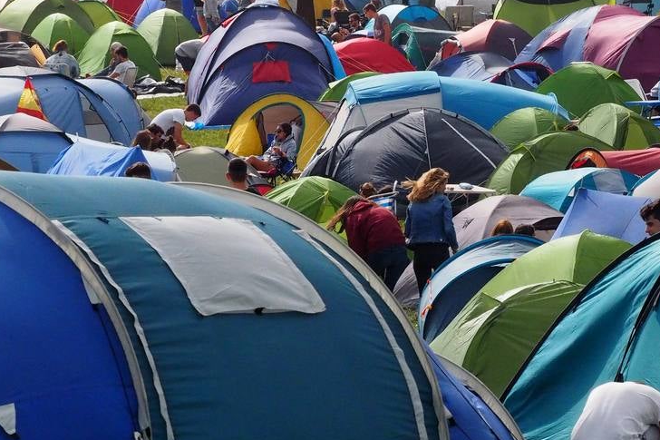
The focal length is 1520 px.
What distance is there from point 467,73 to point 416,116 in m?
5.83

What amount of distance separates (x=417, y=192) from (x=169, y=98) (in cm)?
1187

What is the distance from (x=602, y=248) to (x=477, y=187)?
4.54 m

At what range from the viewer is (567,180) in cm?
1374

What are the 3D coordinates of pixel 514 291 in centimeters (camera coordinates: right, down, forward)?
(122, 47, 1006)

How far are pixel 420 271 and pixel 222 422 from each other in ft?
21.5

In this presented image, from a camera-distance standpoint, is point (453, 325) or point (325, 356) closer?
point (325, 356)

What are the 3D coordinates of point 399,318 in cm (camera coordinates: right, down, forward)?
(29, 41, 627)

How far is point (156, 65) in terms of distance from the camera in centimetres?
2536

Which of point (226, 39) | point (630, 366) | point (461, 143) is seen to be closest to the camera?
point (630, 366)

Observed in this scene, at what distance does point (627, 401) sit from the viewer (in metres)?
8.15

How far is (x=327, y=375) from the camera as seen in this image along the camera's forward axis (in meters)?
5.83

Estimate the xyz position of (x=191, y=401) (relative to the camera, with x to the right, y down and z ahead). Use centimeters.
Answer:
(-50, 66, 557)

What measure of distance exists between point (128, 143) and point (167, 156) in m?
4.74

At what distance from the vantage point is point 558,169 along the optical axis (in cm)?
1498

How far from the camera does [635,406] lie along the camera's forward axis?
8128 mm

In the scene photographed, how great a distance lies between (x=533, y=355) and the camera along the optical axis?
941 centimetres

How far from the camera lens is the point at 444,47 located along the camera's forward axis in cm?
2314

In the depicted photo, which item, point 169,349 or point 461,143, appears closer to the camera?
point 169,349

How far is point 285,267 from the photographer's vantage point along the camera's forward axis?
6073 millimetres

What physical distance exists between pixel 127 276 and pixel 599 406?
134 inches

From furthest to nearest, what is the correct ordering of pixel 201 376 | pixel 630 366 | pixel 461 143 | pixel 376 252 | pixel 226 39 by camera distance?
pixel 226 39 → pixel 461 143 → pixel 376 252 → pixel 630 366 → pixel 201 376
